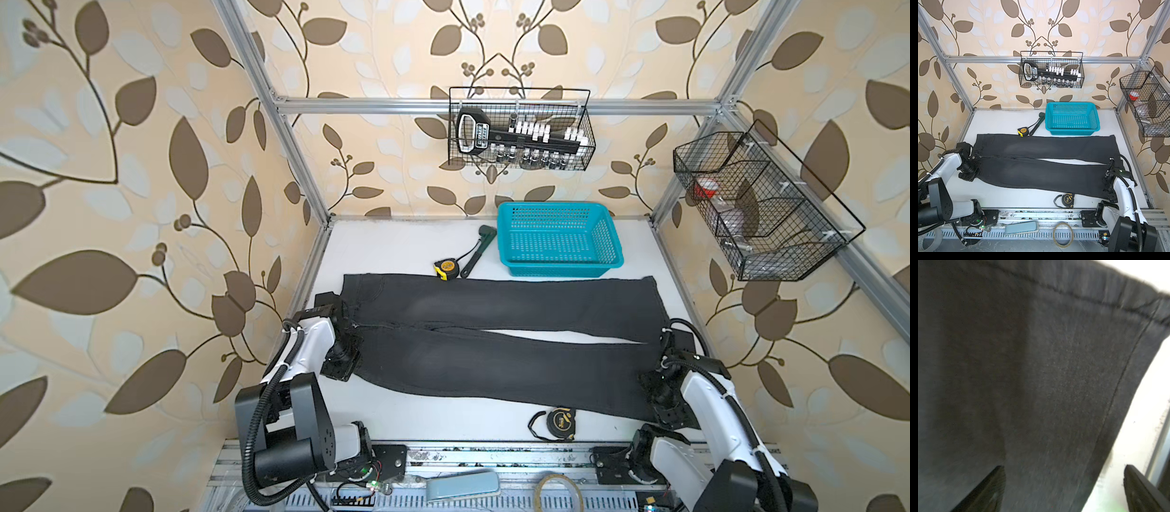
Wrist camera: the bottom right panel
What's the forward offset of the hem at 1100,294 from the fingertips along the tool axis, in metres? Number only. 0.036
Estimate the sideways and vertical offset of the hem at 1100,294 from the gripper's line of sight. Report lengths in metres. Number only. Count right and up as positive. [0.022, 0.094]
